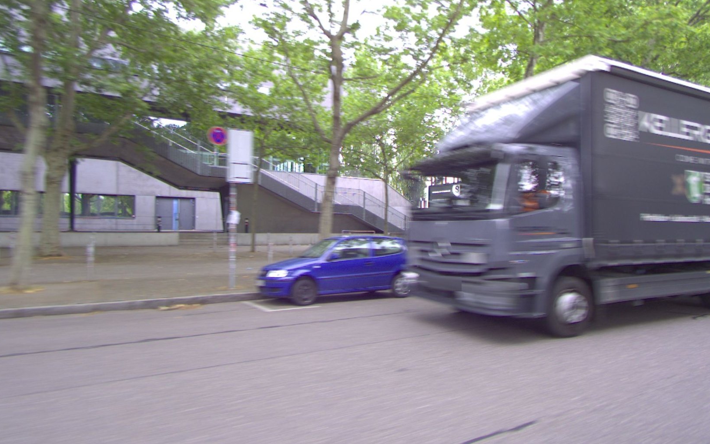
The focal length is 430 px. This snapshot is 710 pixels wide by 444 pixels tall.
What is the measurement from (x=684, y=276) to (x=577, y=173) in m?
2.97

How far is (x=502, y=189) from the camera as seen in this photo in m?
7.82

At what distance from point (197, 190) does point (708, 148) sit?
33.6m

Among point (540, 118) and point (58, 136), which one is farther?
point (58, 136)

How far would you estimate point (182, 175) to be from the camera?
26.6 m

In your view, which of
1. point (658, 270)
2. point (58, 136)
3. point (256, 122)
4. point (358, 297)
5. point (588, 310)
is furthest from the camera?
point (256, 122)

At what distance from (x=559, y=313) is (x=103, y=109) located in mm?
19613

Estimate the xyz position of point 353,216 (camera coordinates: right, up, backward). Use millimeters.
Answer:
(-140, 399, -30112)

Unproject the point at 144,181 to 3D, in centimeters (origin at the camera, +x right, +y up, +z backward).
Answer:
(-1645, 302, -3299)

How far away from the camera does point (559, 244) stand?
597 centimetres

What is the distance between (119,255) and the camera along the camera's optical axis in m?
15.7

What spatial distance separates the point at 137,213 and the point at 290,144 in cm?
1947

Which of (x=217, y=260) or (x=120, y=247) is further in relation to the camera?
(x=120, y=247)

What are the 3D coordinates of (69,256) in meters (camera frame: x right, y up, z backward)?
(-10.10, -1.15, -14.83)

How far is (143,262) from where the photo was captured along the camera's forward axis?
13992 mm

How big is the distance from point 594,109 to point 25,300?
1027cm

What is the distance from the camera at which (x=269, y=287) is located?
338 inches

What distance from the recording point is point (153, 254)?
1646 centimetres

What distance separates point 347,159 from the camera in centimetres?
2171

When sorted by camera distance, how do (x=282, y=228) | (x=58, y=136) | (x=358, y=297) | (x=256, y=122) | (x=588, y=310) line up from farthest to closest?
(x=282, y=228) → (x=256, y=122) → (x=58, y=136) → (x=358, y=297) → (x=588, y=310)

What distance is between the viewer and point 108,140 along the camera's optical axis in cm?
2360

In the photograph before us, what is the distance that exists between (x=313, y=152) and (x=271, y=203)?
5.97 m

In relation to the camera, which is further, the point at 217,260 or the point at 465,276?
the point at 217,260
